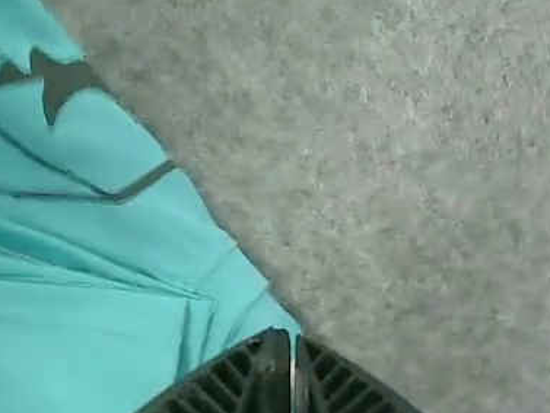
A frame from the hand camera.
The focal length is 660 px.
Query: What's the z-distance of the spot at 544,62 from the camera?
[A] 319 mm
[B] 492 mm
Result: A
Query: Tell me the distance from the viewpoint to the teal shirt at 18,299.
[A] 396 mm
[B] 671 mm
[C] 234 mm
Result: C
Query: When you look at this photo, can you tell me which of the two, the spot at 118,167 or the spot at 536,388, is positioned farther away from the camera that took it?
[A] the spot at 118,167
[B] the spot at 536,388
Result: B
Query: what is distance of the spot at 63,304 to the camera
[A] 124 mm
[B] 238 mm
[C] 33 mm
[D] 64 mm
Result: B
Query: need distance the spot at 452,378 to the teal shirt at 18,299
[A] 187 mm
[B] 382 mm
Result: A
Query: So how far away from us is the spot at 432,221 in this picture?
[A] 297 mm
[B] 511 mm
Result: A
